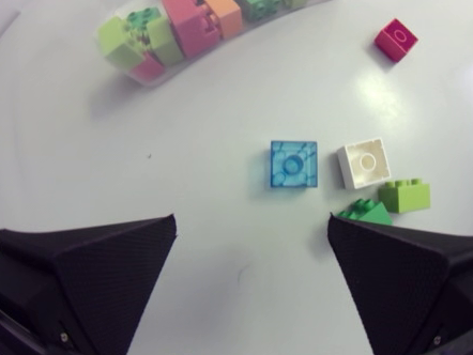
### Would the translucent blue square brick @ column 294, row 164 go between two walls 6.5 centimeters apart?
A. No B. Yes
B.

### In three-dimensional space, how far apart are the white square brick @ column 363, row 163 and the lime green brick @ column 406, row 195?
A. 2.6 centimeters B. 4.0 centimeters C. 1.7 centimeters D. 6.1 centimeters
B.

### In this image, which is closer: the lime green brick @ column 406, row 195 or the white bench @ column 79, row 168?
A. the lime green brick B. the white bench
A.

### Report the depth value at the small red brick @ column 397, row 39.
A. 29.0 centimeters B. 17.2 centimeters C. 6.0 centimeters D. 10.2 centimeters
B.

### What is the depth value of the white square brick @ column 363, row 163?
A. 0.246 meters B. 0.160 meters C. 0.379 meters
B.

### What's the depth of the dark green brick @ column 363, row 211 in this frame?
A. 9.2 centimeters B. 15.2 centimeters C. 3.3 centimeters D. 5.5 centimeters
B.

